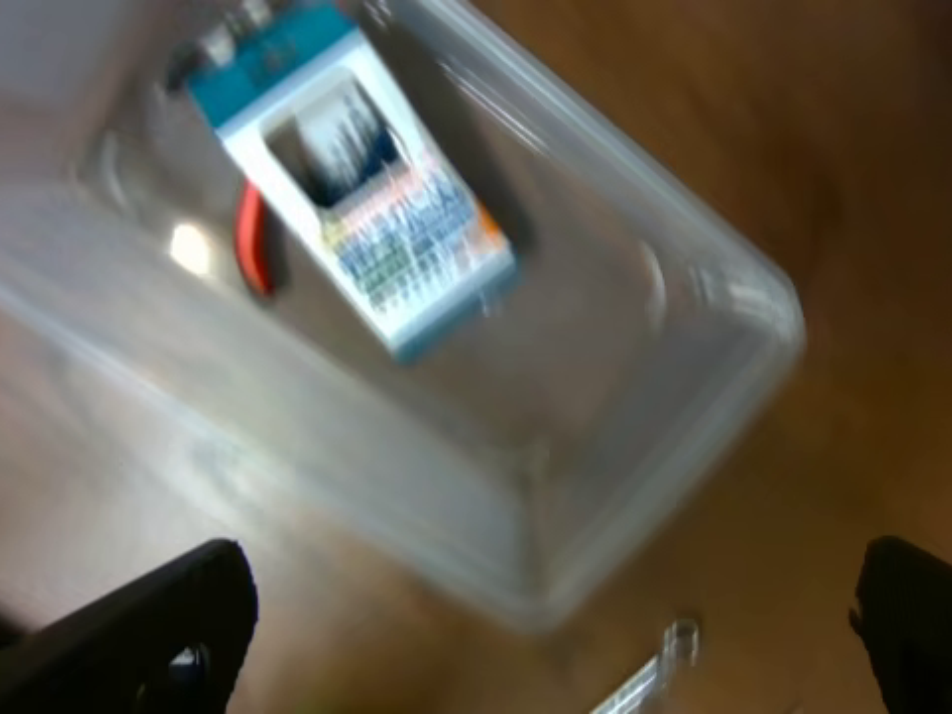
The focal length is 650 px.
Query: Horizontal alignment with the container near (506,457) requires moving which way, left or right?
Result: left
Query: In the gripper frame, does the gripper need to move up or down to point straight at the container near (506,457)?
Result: Move the gripper down.
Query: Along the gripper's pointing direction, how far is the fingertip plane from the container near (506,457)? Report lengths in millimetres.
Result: Close to 239 millimetres.
